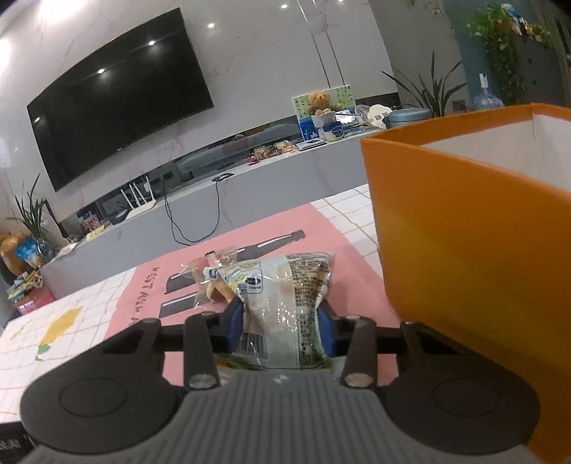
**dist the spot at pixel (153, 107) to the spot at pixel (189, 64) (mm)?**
302

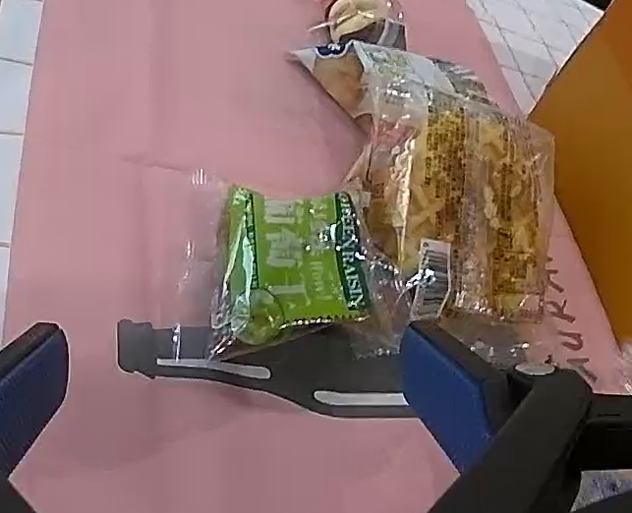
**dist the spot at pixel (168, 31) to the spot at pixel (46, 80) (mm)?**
76

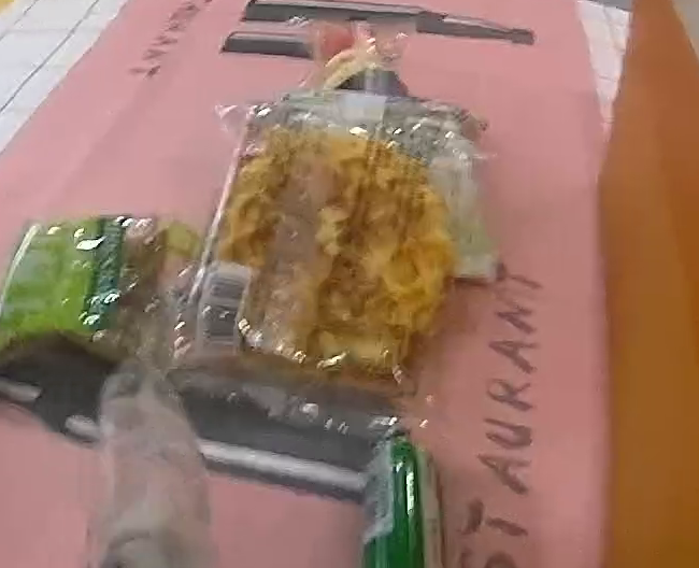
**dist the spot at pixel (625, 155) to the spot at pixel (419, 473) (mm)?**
151

